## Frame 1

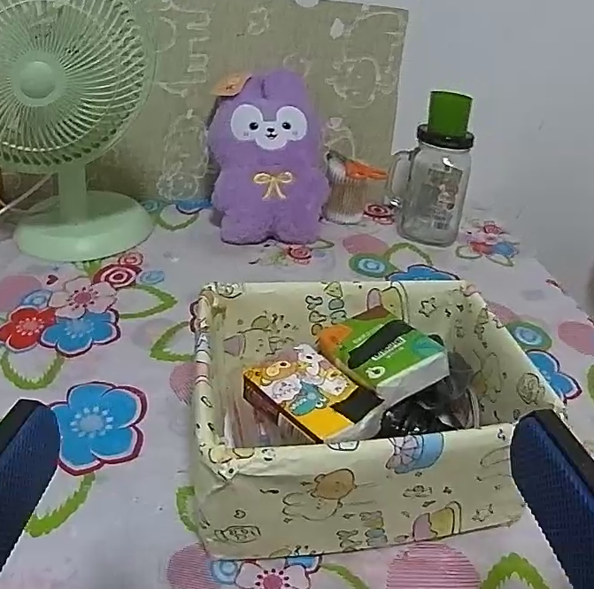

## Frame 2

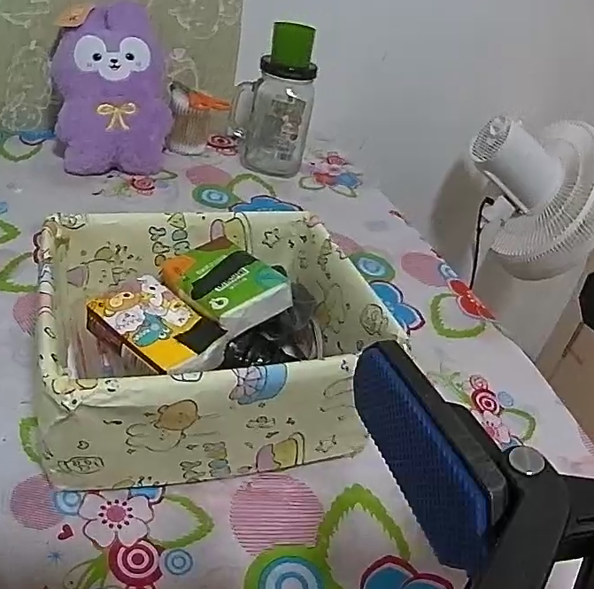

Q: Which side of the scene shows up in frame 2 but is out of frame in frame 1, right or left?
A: right
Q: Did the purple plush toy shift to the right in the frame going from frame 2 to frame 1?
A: yes
